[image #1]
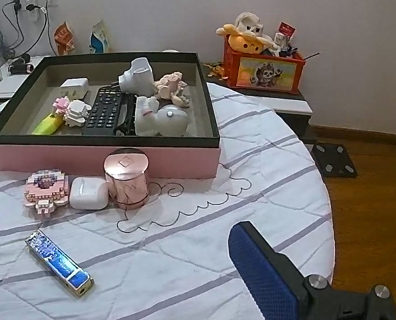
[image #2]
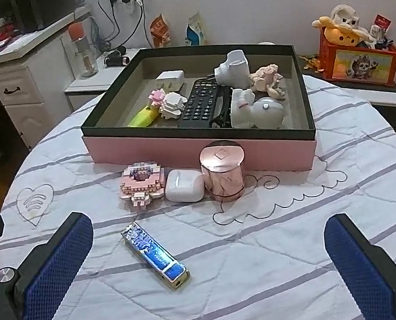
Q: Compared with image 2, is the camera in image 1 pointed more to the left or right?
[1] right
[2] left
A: [1] right
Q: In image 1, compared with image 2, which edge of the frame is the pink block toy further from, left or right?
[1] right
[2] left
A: [1] right
